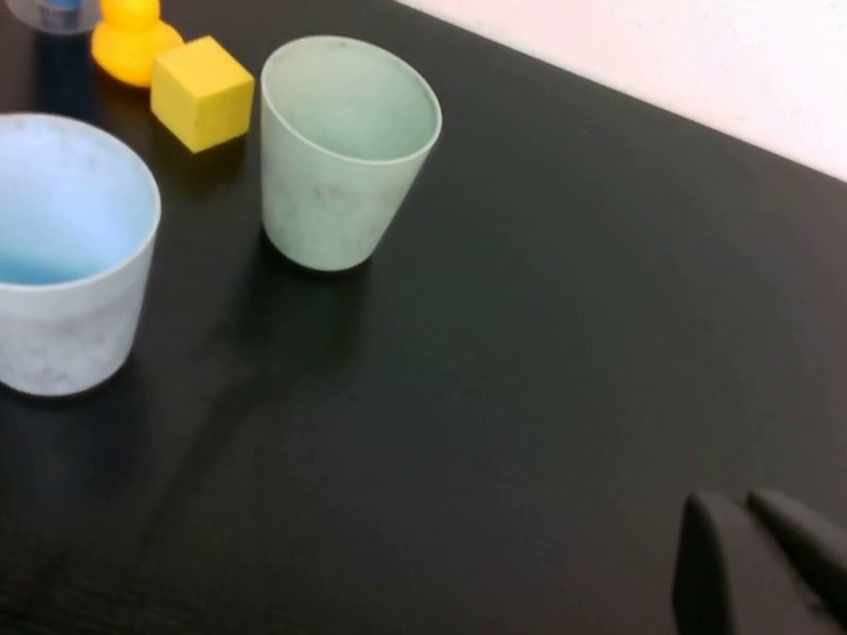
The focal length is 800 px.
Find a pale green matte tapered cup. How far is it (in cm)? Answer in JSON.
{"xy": [351, 115], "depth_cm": 39.7}
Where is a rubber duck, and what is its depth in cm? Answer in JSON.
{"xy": [130, 33], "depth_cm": 42.9}
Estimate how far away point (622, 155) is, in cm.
53.8
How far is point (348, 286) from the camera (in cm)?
40.1
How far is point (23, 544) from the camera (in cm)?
28.4
